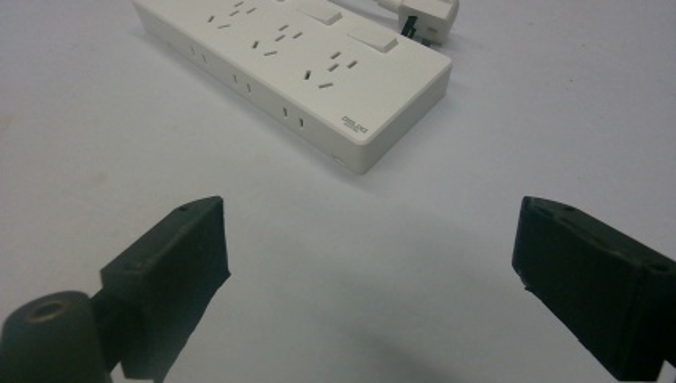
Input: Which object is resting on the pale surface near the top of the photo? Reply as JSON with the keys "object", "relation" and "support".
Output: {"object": "white power strip", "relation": "on", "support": "pale flat surface"}
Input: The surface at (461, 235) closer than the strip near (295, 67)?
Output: yes
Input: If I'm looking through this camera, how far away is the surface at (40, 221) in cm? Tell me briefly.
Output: Around 17.5 cm.
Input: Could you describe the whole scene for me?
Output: A white power strip with several sockets lies at an angle on a plain, pale surface, with a plug just behind it. Two dark gripper fingers reach in from the lower left and right, with empty space between them. The rest of the surface is mostly bare.
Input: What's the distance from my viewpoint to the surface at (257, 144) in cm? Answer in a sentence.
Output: I'd estimate 20.0 cm.
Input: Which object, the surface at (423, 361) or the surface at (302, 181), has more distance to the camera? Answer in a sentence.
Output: The surface at (302, 181) is farther.
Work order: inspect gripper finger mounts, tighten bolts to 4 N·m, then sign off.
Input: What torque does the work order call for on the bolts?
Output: The work order calls for 4 N·m.
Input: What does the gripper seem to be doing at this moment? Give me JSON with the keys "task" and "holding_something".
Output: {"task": "apparently approaching an object with open jaws, perhaps to pick it up", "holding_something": false}
